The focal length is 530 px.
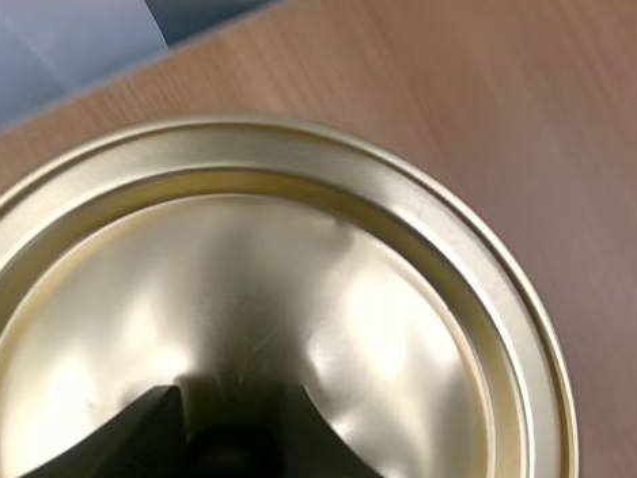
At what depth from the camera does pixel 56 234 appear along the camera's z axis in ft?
0.47

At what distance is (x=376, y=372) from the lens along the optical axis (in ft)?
0.48

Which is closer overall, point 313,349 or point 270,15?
point 313,349

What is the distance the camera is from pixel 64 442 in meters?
0.14

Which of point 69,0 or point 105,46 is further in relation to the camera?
point 105,46

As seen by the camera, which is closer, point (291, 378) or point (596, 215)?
point (291, 378)

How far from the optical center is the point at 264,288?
0.484ft

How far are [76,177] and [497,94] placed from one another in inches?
9.81

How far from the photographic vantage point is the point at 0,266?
137 millimetres

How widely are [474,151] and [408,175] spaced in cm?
17.3

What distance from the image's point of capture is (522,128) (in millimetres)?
310

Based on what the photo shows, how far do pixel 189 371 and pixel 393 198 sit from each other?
7.3cm

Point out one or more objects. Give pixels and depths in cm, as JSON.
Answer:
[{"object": "lid", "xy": [251, 299], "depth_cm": 14.7}]

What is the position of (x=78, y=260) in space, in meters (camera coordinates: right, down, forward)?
(-0.068, 0.006, 0.145)

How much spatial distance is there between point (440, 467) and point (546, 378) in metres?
0.04

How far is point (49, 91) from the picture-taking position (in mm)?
349

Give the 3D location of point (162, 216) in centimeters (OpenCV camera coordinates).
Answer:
(-4.4, -0.6, 14.8)

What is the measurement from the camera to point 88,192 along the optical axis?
0.464 feet
